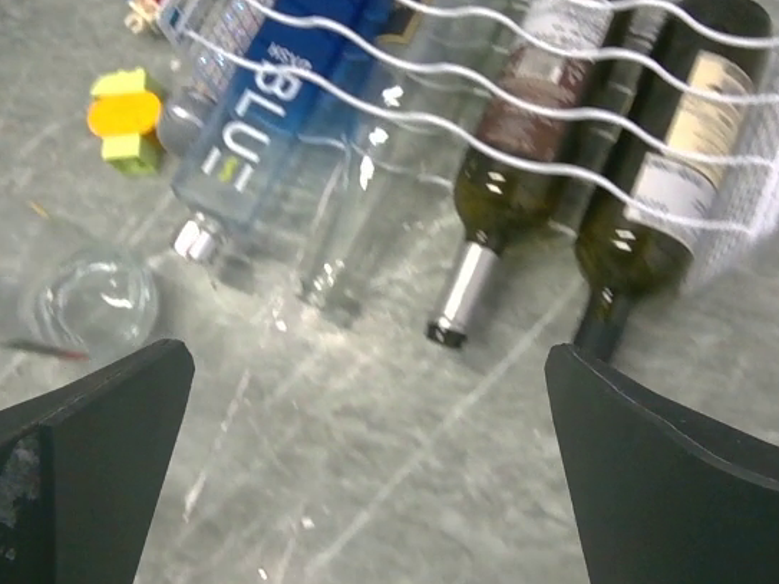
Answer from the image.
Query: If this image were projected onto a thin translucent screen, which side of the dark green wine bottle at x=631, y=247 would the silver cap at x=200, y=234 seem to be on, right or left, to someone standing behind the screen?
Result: right
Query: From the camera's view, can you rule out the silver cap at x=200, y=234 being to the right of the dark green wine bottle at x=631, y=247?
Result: yes
